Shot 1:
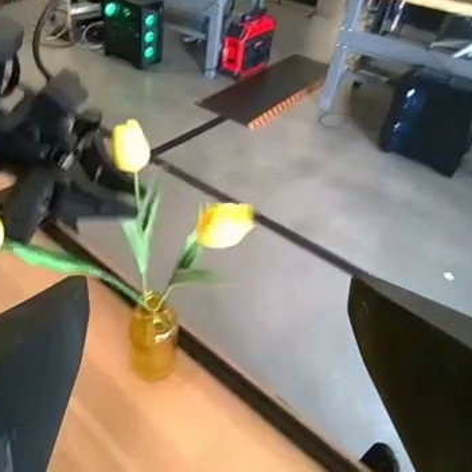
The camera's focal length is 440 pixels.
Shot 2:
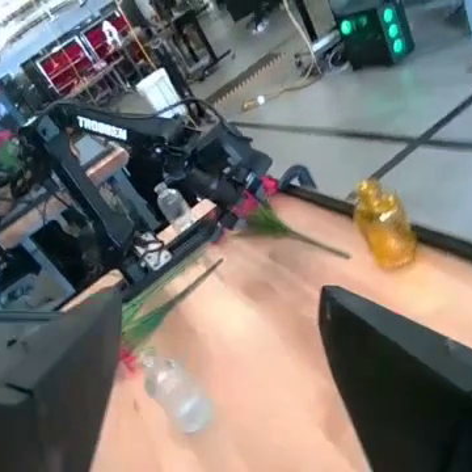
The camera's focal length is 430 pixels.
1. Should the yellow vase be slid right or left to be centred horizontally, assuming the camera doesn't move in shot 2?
left
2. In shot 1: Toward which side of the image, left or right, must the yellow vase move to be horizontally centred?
right
